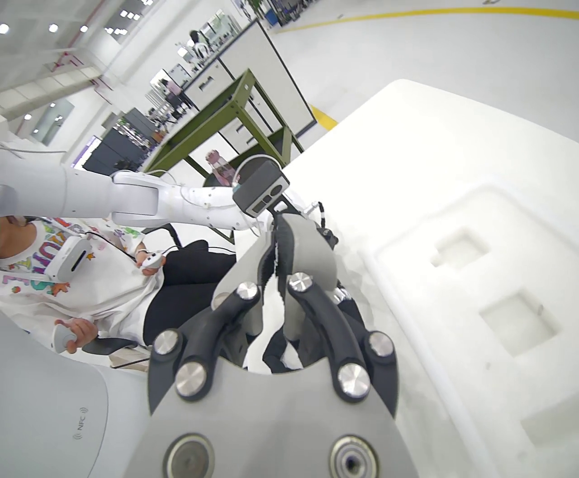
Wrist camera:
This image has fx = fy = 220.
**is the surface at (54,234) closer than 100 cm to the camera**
yes

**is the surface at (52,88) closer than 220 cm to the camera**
no

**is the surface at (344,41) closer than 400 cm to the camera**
yes

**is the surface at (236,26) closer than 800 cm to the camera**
yes

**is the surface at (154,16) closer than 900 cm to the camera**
yes

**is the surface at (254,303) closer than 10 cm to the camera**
yes

